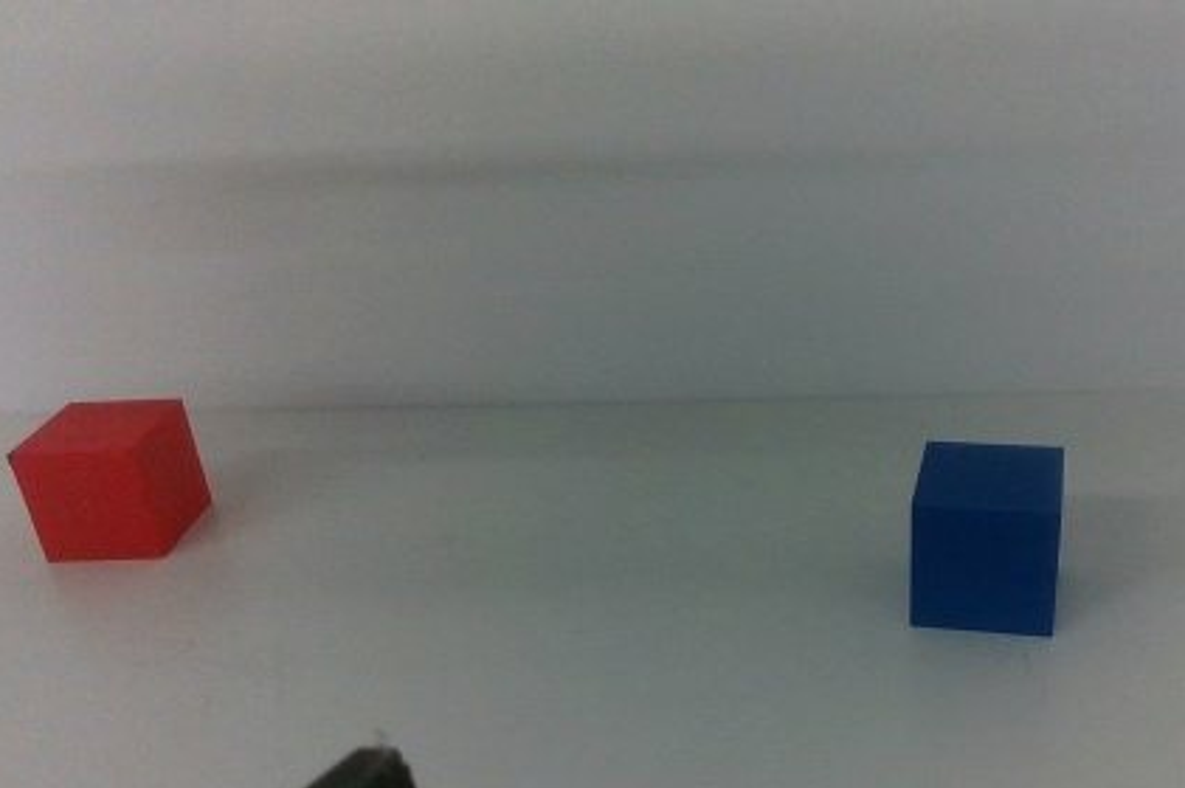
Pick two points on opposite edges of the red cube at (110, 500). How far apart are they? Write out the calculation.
Physical size: about 6.6 cm
Edge pixels: (106, 404), (113, 559)
Apparent size = sqrt((113 - 106)^2 + (559 - 404)^2) = 155 px
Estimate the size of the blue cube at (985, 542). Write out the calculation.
Physical size: about 6.7 cm
Edge pixels: (980, 628), (991, 446)
Apparent size = sqrt((991 - 980)^2 + (628 - 446)^2) = 182 px
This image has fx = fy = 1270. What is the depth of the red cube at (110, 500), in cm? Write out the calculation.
Depth = focal length * physical size / apparent size = 1270 * 6.6 / 155 = 54.1 cm
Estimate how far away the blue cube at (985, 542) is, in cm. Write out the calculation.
Depth = focal length * physical size / apparent size = 1270 * 6.7 / 182 = 46.8 cm
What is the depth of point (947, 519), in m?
0.431
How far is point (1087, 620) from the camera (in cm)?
45.8
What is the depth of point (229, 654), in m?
0.461
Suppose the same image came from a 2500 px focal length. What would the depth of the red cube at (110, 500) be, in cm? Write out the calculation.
Depth = focal length * physical size / apparent size = 2500 * 6.6 / 155 = 106.5 cm
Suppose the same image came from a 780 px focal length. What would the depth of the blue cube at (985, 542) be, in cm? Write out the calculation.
Depth = focal length * physical size / apparent size = 780 * 6.7 / 182 = 28.7 cm
